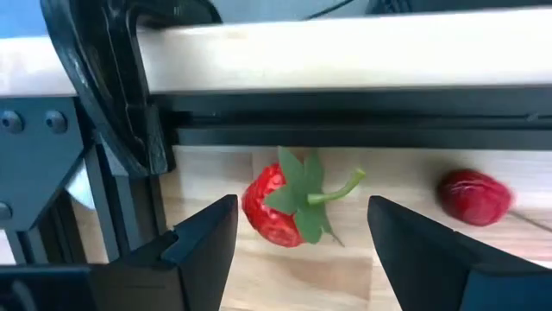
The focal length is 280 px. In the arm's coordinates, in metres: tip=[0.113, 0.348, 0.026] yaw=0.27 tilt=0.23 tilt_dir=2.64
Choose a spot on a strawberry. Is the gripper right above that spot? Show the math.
Strawberry: at (278, 207)
Going straight down, the gripper lands at: (304, 207)
Error right in the image ≈ -0.010 m
Error up in the image ≈ 0.001 m
Image right, in the arm's axes = (cos(yaw), sin(yaw)) = (cos(0.27), sin(0.27)) = (0.964, 0.267)
Image up, in the arm's axes = (-sin(yaw), cos(yaw)) = (-0.267, 0.964)
Move = error right × image right + error up × image up = -0.010 × (0.964, 0.267) + 0.001 × (-0.267, 0.964) = (-0.010, -0.002) m
Target = tip + move = (0.113, 0.348) + (-0.010, -0.002) = (0.103, 0.346) m
Distance to move = √((-0.010)² + (-0.002)²) = 0.010 m
Lined up (within 0.02 m)? 0.010 < 0.02, so yes
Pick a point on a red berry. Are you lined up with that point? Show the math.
Red berry: at (473, 196)
Going straight down, the gripper lands at: (304, 207)
Error right in the image ≈ 0.062 m
Error up in the image ≈ 0.007 m
Image right, in the arm's axes = (cos(yaw), sin(yaw)) = (cos(0.27), sin(0.27)) = (0.964, 0.267)
Image up, in the arm's axes = (-sin(yaw), cos(yaw)) = (-0.267, 0.964)
Move = error right × image right + error up × image up = 0.062 × (0.964, 0.267) + 0.007 × (-0.267, 0.964) = (0.058, 0.023) m
Target = tip + move = (0.113, 0.348) + (0.058, 0.023) = (0.171, 0.371) m
Distance to move = √(0.058² + 0.023²) = 0.062 m
Lined up (within 0.02 m)? 0.062 ≥ 0.02, so no
